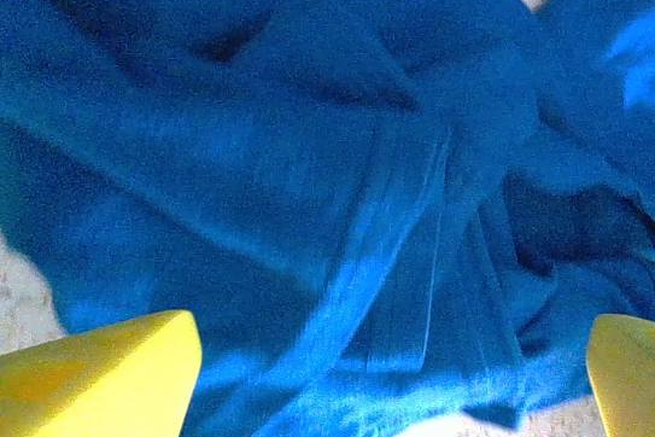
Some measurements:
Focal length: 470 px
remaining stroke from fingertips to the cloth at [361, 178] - 4cm
